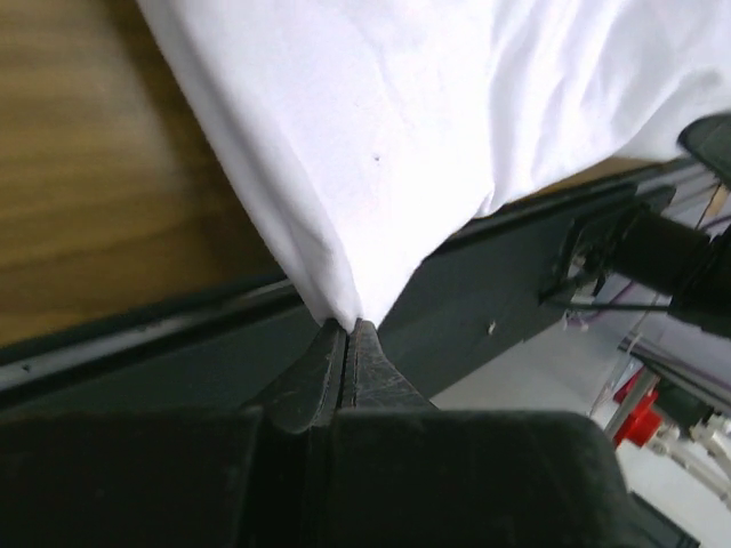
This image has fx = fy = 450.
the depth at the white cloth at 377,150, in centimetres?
Looking through the camera, the white cloth at 377,150 is about 16 cm away.
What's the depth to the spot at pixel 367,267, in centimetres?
In this image, the depth of the spot at pixel 367,267 is roughly 16 cm.
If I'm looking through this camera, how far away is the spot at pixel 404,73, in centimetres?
The spot at pixel 404,73 lies at roughly 15 cm from the camera.
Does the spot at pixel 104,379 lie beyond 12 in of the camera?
No.
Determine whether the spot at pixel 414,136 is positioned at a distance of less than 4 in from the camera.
No.
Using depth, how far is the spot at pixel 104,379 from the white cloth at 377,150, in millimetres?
Straight-line distance, the spot at pixel 104,379 to the white cloth at 377,150: 119 mm.
